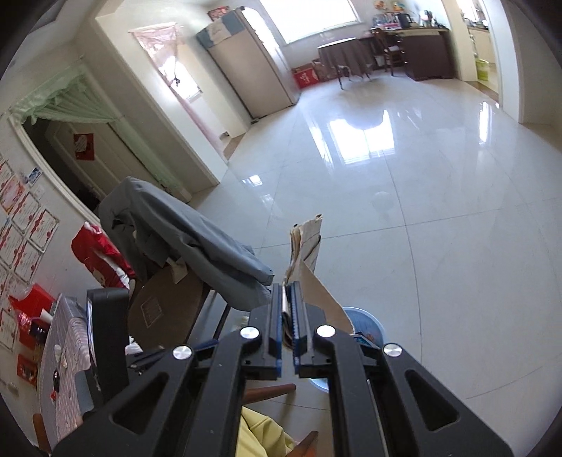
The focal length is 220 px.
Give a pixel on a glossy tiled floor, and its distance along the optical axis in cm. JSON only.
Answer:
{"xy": [403, 168], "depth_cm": 109.6}

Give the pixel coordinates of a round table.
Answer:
(342,52)

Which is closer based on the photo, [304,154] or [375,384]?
[375,384]

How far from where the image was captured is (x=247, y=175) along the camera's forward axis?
1877mm

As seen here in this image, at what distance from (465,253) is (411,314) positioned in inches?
14.19

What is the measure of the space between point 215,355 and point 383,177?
1.287m

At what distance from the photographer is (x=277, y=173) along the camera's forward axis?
165.2 cm

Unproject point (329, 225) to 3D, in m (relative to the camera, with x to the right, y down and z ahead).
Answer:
(0.243, -0.051, 1.096)

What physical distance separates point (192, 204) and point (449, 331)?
224.5 centimetres

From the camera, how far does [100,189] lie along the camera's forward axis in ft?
5.927

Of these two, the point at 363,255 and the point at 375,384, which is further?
the point at 363,255

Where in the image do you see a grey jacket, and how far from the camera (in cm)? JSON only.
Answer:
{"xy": [183, 231], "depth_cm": 54.2}

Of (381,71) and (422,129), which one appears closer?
(422,129)

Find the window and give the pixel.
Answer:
[312,17]

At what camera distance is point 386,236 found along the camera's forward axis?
0.904 m

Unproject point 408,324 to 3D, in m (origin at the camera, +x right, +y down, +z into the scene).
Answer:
(0.455, 0.322, 0.641)

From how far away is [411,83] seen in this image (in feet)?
5.883

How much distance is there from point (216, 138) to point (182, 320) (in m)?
2.057

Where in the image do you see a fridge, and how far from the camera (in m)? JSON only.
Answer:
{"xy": [253, 63], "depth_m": 2.251}

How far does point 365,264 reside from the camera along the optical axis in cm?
87.6

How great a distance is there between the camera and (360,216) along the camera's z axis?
41.03 inches

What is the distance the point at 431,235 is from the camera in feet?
2.611
